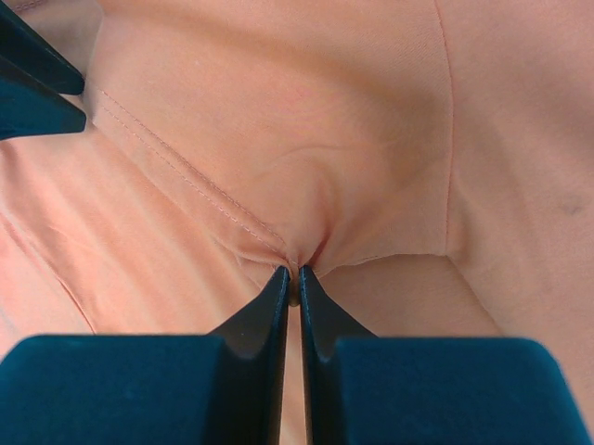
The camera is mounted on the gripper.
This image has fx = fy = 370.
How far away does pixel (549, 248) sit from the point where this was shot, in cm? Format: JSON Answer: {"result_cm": 12.2}
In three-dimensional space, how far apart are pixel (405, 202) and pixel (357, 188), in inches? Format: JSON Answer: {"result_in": 0.7}
